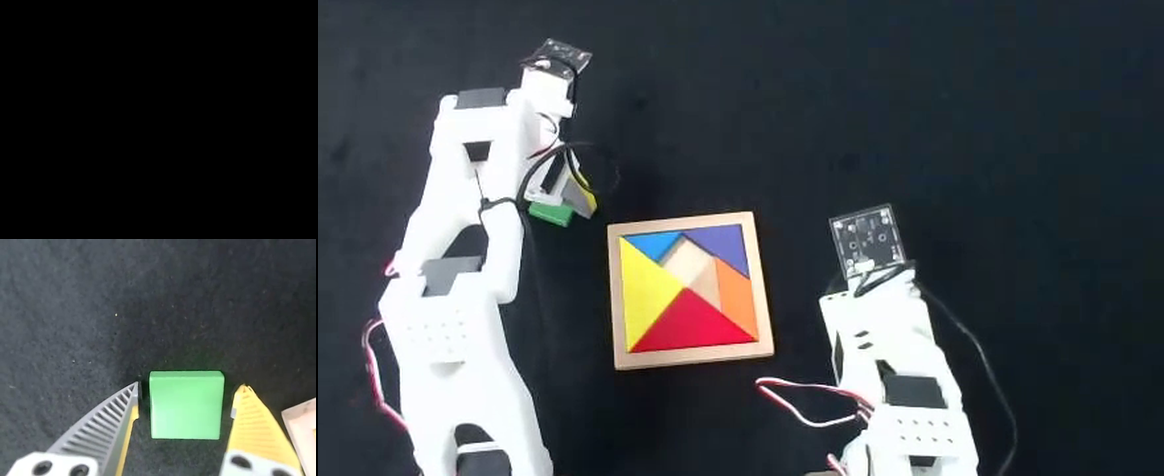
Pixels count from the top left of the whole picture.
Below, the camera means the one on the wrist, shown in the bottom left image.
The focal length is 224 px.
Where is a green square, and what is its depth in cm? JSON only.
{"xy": [186, 404], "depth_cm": 11.5}
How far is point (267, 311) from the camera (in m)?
0.103
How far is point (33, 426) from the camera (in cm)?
12.9
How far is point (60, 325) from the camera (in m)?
0.109
